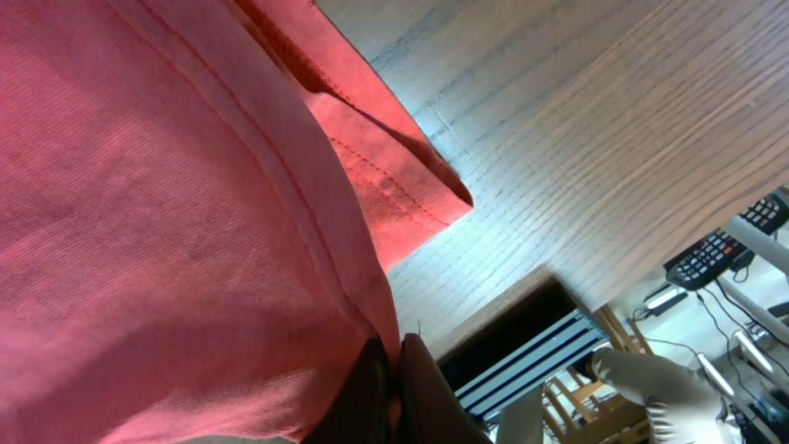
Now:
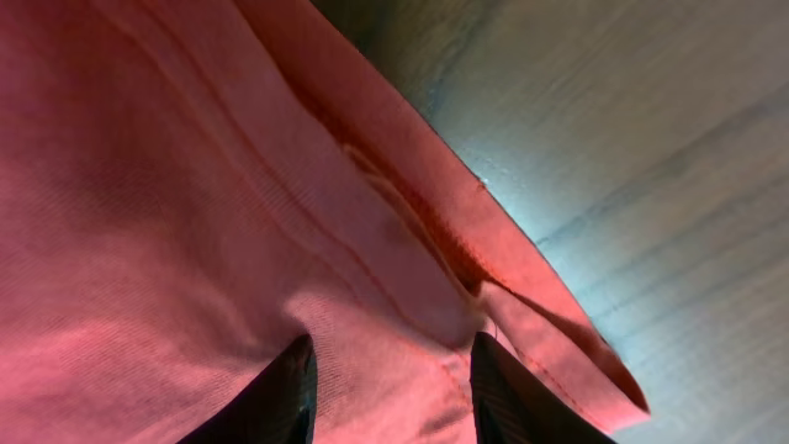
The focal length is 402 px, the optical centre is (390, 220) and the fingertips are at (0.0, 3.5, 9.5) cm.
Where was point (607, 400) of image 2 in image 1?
[438, 195]
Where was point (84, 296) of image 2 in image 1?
out of view
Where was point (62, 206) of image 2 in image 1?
out of view
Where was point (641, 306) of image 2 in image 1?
[467, 125]
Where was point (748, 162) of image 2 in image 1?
out of view
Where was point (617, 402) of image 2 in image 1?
[445, 197]
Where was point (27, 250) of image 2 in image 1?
out of view
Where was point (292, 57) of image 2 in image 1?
out of view
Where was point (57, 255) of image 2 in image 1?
out of view
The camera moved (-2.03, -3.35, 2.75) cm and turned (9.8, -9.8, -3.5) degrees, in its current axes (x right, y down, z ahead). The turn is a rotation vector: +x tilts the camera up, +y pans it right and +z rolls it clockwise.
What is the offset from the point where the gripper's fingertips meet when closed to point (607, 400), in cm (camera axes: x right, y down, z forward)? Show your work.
In image 1: (438, 195)
Lens distortion: small
Corrected for the turn = (438, 195) rotated by (-9.8, 9.8, 3.5) degrees = (510, 270)
Parallax in y = 270 − 400 = -130 px
Pixels from centre = 270 − 220 = 50 px
Depth = (focal length × move down − pixels from centre × move ahead) / parallax = (402 × (-3.35) − 50 × 2.75) / (-130) = (-1346.7 − 137.5) / (-130) = -1484.2 / (-130) = 11.4 cm
Right of the camera = (x − centre x) × depth / focal length = (607 − 390) × 11.4 / 402 = 6.2 cm
Down from the camera = (y − centre y) × depth / focal length = (400 − 220) × 11.4 / 402 = 5.1 cm
From the fingertips = (right, down, depth) − fingertips = (6.2, 5.1, 11.4) − (0.0, 3.5, 9.5) = (6.2, 1.6, 1.9) cm
Between the fingers? no
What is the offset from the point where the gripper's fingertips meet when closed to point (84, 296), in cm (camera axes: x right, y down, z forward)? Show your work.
In image 1: out of view, so can't triangulate
Depth by eye ≈ 9.1 cm
Right of the camera = (x − centre x) × depth / focal length = (84 − 390) × 9.1 / 402 = -6.9 cm
Down from the camera = (y − centre y) × depth / focal length = (296 − 220) × 9.1 / 402 = 1.7 cm
From the fingertips = (right, down, depth) − fingertips = (-6.9, 1.7, 9.1) − (0.0, 3.5, 9.5) = (-6.9, -1.8, -0.4) cm
Between the fingers? no
